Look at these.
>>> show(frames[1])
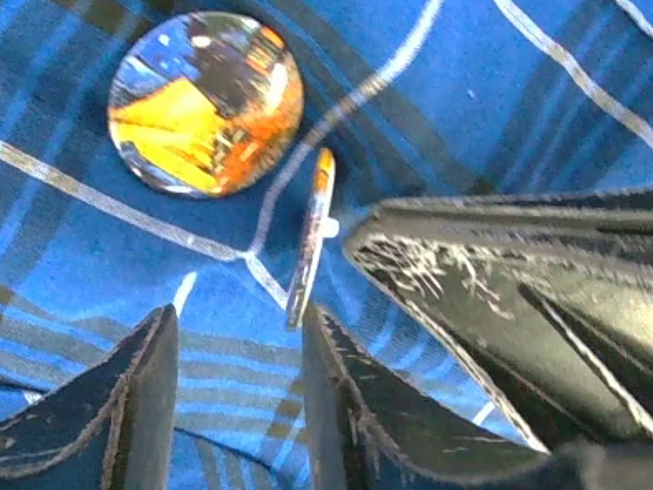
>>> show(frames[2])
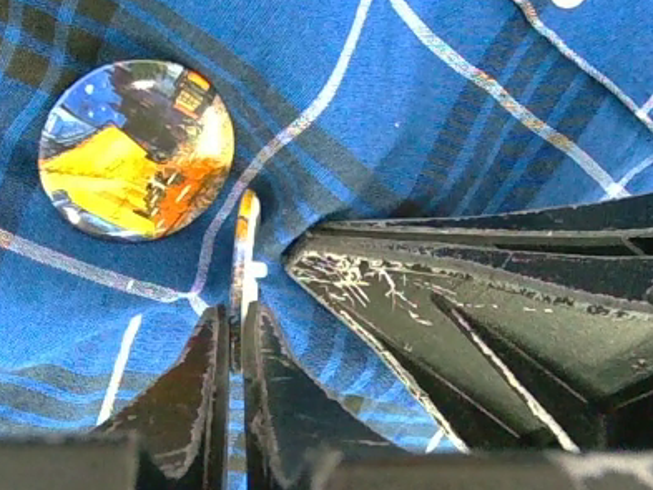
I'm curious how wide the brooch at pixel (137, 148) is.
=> 0.043 metres
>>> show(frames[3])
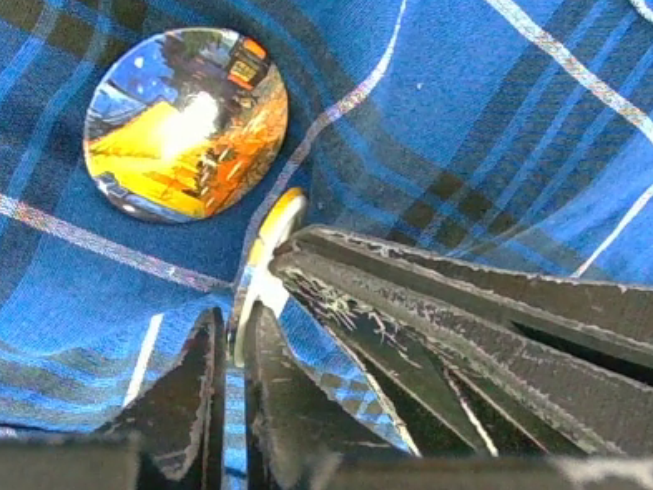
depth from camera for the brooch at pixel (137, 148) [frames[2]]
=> 0.140 metres
